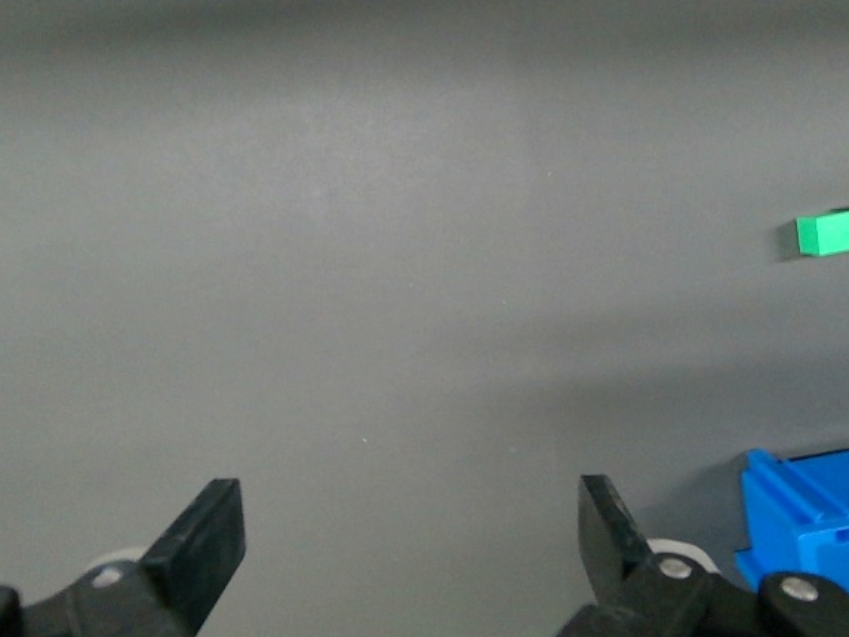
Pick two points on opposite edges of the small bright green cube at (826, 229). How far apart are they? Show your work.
True size: about 3.9 cm
Edges: (824, 213), (830, 253)
Size in pixels = sqrt((830 - 824)^2 + (253 - 213)^2) = 40 px
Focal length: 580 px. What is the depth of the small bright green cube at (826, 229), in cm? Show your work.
Depth = focal length * true size / size in pixels = 580 * 3.9 / 40 = 56.5 cm
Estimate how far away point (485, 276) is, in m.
0.593
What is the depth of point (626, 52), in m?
0.554
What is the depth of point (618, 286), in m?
0.589
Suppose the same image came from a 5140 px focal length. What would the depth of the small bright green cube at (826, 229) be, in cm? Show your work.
Depth = focal length * true size / size in pixels = 5140 * 3.9 / 40 = 501.1 cm
